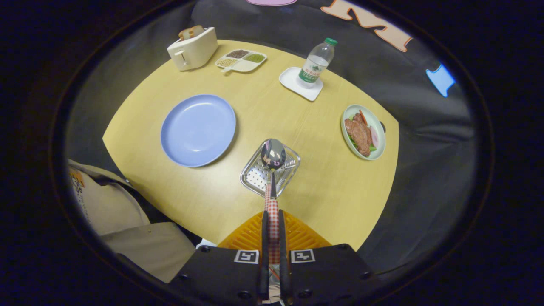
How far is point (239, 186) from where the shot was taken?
0.323m

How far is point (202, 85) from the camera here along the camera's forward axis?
0.346 m

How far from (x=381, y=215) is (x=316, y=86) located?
71.1 centimetres

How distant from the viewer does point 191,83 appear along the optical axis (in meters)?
0.340

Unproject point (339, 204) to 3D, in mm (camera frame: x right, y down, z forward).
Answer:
(189, 154, 354)

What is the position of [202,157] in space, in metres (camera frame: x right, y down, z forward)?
(-0.178, -0.003, 0.308)

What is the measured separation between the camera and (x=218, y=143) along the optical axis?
1.050ft

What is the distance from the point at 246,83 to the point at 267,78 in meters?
0.070

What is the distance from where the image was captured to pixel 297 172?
34.9cm

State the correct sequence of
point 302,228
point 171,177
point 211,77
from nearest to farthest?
point 302,228
point 171,177
point 211,77

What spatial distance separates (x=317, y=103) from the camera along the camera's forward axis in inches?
15.44

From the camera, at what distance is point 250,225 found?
4.37 inches

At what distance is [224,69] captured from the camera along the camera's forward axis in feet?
1.138

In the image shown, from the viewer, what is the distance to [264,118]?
358mm

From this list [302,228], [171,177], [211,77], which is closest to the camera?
[302,228]

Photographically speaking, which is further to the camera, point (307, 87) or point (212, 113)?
point (307, 87)

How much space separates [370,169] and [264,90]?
448 mm

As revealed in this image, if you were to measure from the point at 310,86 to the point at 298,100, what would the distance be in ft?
0.259

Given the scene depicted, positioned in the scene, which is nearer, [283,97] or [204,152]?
[204,152]

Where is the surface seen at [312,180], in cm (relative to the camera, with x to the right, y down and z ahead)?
(9.8, 6.6, 35.2)

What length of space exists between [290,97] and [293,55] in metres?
0.284

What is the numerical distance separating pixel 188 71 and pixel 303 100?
0.452m
